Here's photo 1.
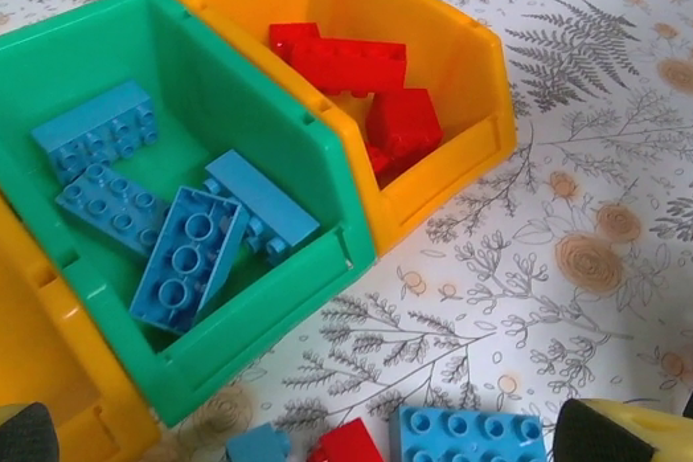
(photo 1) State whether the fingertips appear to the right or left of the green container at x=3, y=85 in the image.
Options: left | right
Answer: right
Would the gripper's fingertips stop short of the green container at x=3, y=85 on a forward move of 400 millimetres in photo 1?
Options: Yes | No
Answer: No
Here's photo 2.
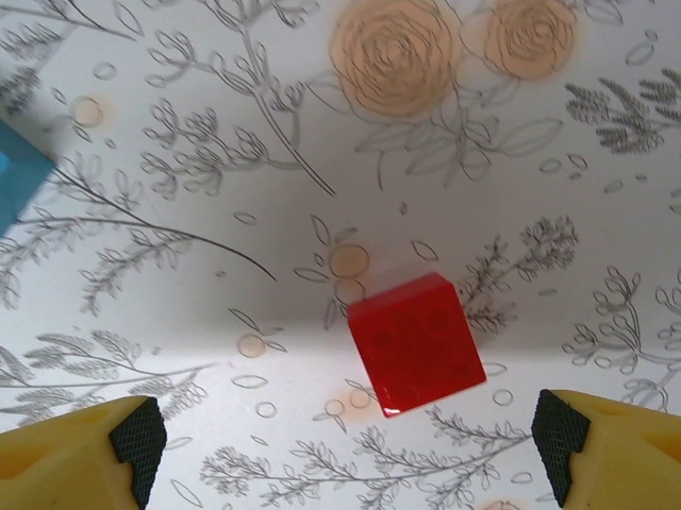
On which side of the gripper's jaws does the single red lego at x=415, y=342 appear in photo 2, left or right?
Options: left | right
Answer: right
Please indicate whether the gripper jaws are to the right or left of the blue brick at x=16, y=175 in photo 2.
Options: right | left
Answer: right
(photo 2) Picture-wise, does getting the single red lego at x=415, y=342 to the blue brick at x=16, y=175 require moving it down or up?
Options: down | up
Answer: up
